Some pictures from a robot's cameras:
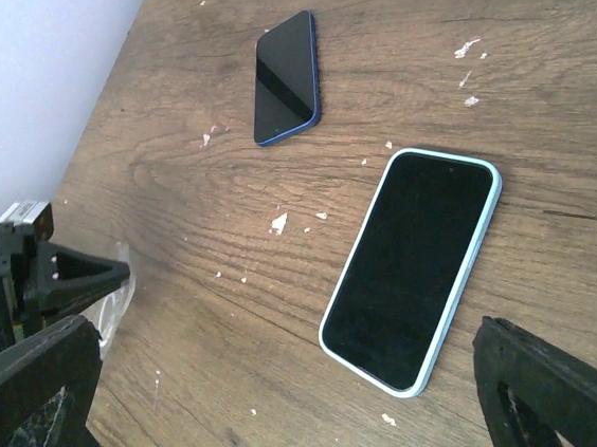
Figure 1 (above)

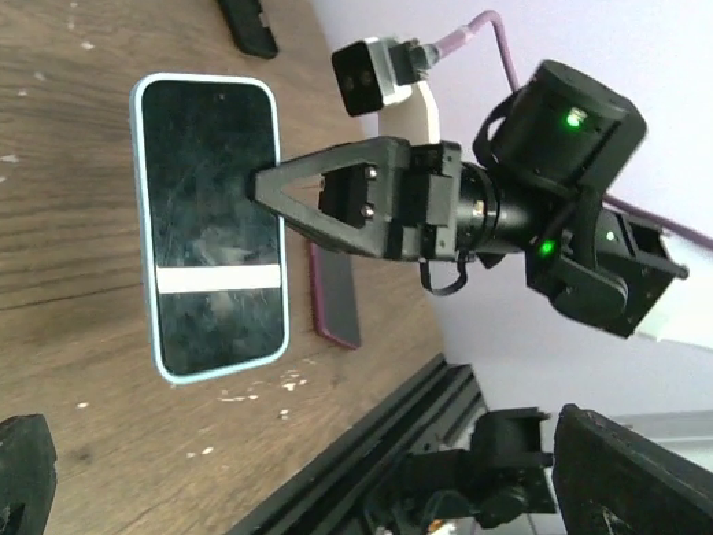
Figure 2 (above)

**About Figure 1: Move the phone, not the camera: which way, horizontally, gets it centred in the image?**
left

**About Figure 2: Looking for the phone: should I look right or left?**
left

